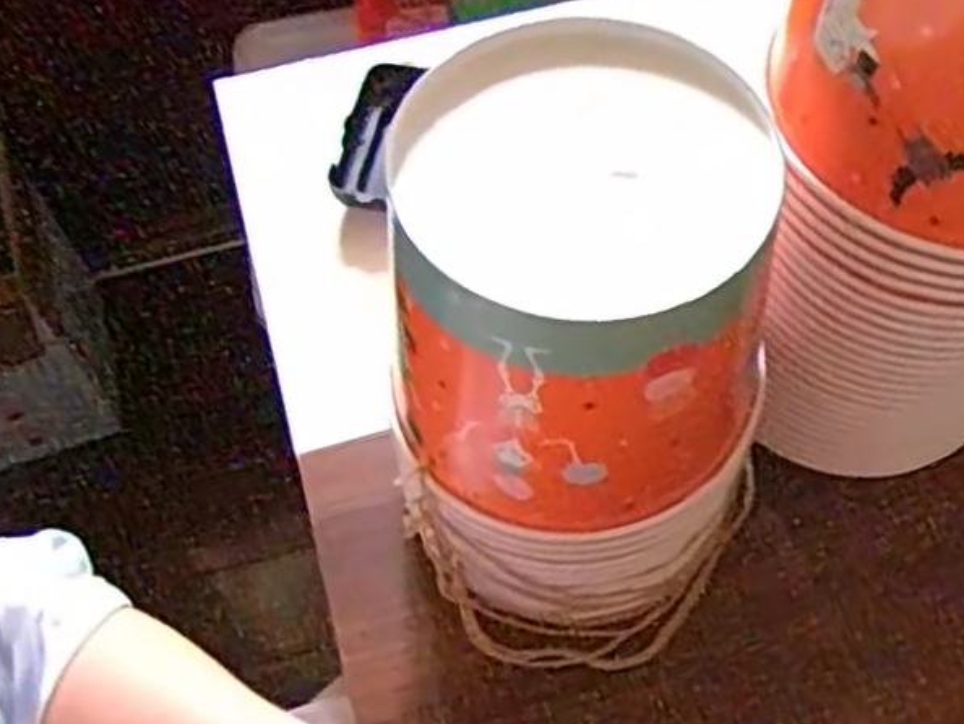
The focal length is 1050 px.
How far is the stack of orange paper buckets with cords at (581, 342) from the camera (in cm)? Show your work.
Edges: (581, 16), (581, 667)
Actual size ≈ 27.0 cm
Apparent size = 667 − 16 = 651 px
Depth = focal length × actual size ÷ apparent size = 1050 × 27.0 ÷ 651 = 43.5 cm
